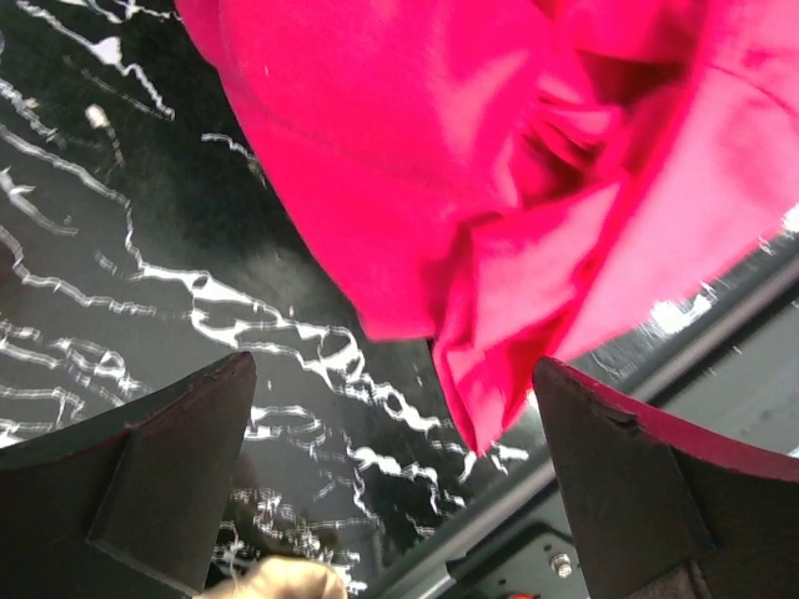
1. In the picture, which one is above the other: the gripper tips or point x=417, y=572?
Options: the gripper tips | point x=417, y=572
the gripper tips
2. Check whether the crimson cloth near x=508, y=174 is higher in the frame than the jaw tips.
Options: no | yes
yes
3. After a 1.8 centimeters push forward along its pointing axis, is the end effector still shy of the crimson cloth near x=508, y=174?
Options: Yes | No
Yes
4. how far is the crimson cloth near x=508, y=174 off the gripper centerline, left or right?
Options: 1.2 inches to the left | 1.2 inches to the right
1.2 inches to the right
